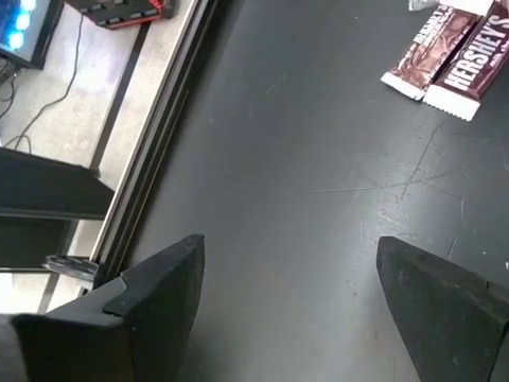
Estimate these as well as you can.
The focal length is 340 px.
Query: find the forward offset of the brown bar at column 456, row 91 from the fingertips along the tool axis
Result: Something like 13.5 centimetres.
Query: You're trying to reach the brown bar at column 456, row 91. Move left or right?
Result: Easy: right.
Query: In the gripper's frame, where vertically is the brown bar at column 456, row 91 compared with the gripper's line of pointing?
Result: Target offset 4.2 centimetres up.
